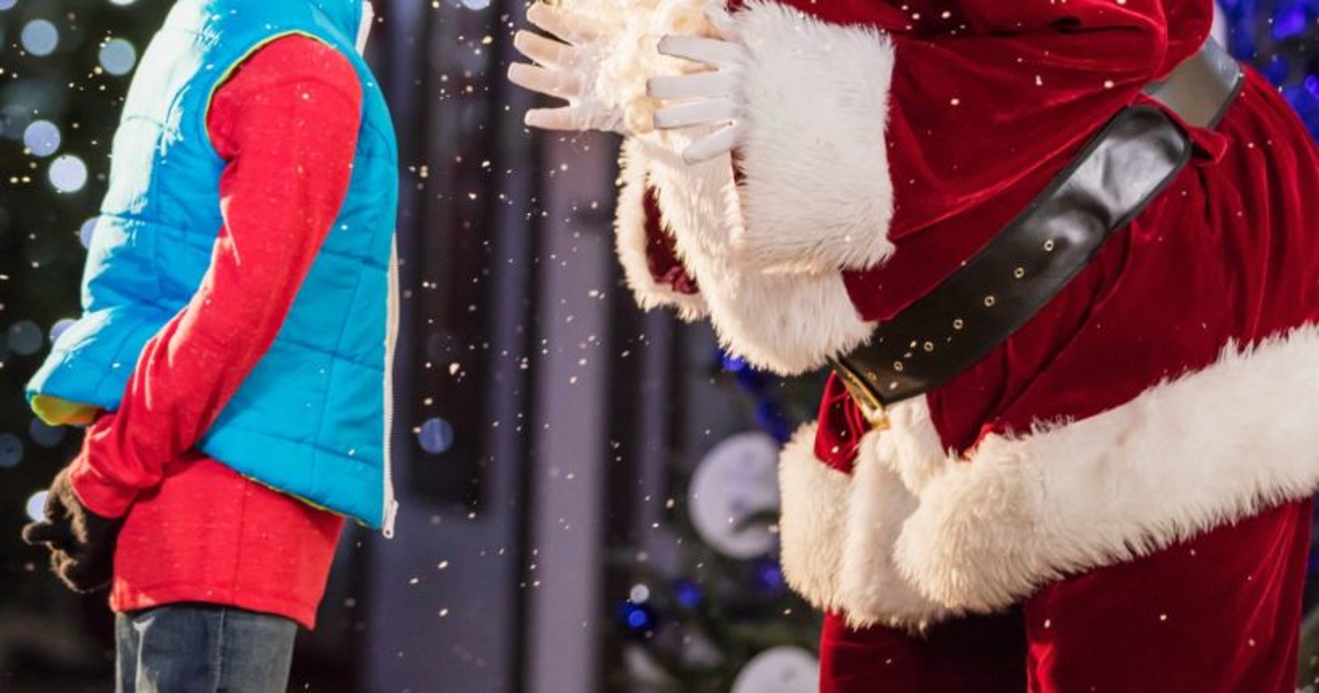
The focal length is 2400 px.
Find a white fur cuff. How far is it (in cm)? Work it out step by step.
Pixel: (640, 241)
Edge pixels: (623, 144), (683, 319)
Span in pixels = √((683 − 623)² + (319 − 144)²) = 185 px
Real span ≈ 15.5 cm
Distance = focal length × real span ÷ span in pixels = 2400 × 15.5 ÷ 185 = 201.1 cm
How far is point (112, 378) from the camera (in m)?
1.986
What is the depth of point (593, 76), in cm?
193.2
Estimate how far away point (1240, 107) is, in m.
1.920
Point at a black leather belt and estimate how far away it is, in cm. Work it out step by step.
Pixel: (1043, 243)
Edge pixels: (862, 407), (1237, 65)
Span in pixels = √((1237 − 862)² + (407 − 65)²) = 508 px
Real span ≈ 38.5 cm
Distance = focal length × real span ÷ span in pixels = 2400 × 38.5 ÷ 508 = 181.9 cm
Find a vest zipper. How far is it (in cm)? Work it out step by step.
Pixel: (388, 390)
Edge pixels: (388, 535), (394, 241)
Span in pixels = √((394 − 388)² + (535 − 241)²) = 294 px
Real span ≈ 27.4 cm
Distance = focal length × real span ÷ span in pixels = 2400 × 27.4 ÷ 294 = 223.7 cm
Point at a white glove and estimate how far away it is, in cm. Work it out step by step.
Pixel: (704, 94)
Edge pixels: (696, 36), (711, 157)
Span in pixels = √((711 − 696)² + (157 − 36)²) = 122 px
Real span ≈ 8.8 cm
Distance = focal length × real span ÷ span in pixels = 2400 × 8.8 ÷ 122 = 173.1 cm
